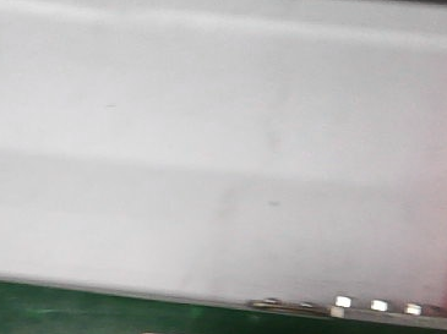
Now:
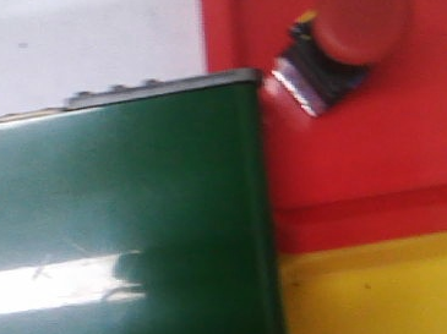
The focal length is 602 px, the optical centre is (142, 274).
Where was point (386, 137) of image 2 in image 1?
out of view
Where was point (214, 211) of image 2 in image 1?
out of view
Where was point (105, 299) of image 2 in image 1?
out of view
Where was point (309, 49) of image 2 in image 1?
out of view
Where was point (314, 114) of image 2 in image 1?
out of view
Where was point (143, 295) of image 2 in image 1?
out of view
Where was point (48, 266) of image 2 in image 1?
out of view
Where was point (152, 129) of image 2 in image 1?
out of view
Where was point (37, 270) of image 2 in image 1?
out of view
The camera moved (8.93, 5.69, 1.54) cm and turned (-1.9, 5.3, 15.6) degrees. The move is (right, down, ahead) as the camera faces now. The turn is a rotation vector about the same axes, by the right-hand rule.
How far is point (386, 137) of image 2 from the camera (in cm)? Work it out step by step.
Match in image 1: out of view, so can't triangulate
Depth by eye: about 30.8 cm
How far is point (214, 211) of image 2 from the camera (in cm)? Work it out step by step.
Match in image 1: out of view, so can't triangulate
Depth by eye: about 24.3 cm
